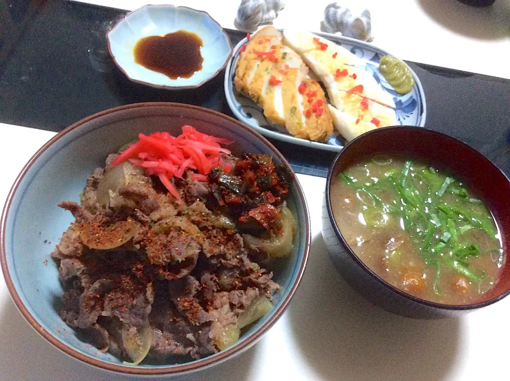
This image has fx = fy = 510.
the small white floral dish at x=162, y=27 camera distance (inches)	18.3
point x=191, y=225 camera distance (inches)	11.3
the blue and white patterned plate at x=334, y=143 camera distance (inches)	16.0
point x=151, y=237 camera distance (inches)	10.8
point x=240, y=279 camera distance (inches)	11.4
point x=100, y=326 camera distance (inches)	10.9
